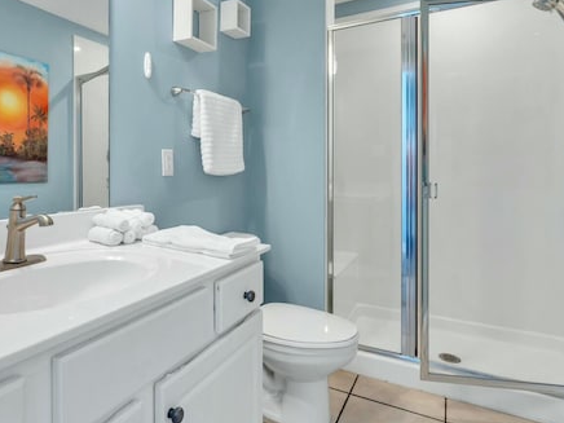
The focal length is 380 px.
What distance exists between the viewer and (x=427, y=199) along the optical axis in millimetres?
1822

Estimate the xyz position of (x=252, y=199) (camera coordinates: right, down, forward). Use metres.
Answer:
(-0.19, -0.08, 2.26)

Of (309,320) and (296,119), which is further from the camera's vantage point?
(296,119)

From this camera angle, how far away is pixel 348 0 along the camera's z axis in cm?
267

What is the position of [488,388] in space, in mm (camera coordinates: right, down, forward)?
(932, 800, 1921)

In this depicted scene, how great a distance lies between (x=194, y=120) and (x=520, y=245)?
1971mm

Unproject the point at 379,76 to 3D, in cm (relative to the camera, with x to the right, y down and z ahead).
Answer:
(55, -78, 215)

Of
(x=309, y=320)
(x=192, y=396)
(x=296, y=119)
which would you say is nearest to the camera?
(x=192, y=396)

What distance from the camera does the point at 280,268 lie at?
2.23 m

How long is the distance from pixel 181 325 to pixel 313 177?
137 centimetres

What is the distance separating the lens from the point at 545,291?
7.50 feet

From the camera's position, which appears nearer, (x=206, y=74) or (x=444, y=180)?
(x=206, y=74)

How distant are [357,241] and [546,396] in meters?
1.03

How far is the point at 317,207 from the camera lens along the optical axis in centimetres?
210

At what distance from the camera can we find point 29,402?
1.77ft

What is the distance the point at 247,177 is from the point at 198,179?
493 millimetres

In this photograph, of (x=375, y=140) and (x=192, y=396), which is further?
(x=375, y=140)

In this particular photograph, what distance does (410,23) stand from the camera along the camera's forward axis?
197 centimetres

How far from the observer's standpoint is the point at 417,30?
6.43 feet

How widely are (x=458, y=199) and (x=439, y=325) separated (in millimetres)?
753

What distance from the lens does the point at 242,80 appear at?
213cm

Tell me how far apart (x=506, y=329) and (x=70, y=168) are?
244 cm

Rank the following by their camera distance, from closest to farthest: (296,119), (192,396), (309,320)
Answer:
(192,396)
(309,320)
(296,119)
